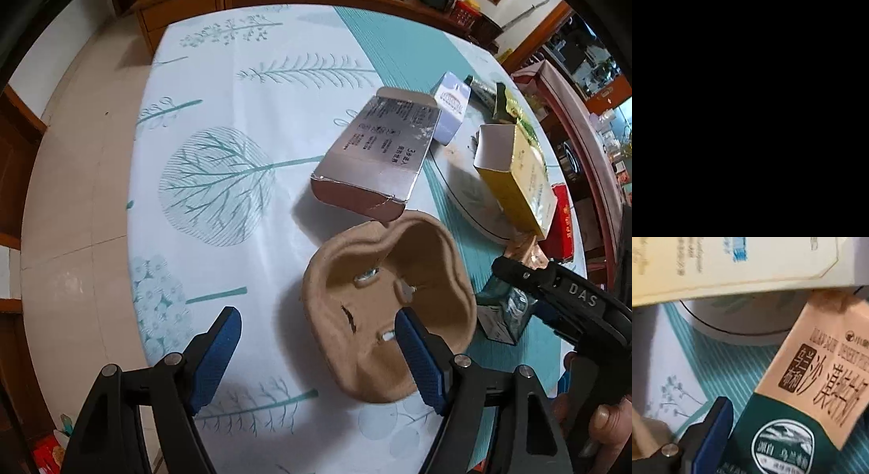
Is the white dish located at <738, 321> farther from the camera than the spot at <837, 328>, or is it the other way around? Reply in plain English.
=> Measured from the camera, the farther of the white dish located at <738, 321> and the spot at <837, 328> is the white dish located at <738, 321>.
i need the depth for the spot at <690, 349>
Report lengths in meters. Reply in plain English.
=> The camera sees the spot at <690, 349> at a depth of 0.177 m.
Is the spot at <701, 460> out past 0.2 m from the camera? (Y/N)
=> N
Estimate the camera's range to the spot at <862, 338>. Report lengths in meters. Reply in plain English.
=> Seen from the camera, the spot at <862, 338> lies at a depth of 0.091 m.
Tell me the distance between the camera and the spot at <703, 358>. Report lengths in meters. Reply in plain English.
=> The z-distance from the camera to the spot at <703, 358> is 0.171 m.
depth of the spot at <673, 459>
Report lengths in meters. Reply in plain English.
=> From where the picture was taken, the spot at <673, 459> is about 0.076 m away.
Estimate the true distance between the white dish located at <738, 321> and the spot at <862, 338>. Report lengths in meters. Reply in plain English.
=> The estimated distance from the spot at <862, 338> to the white dish located at <738, 321> is 0.087 m.
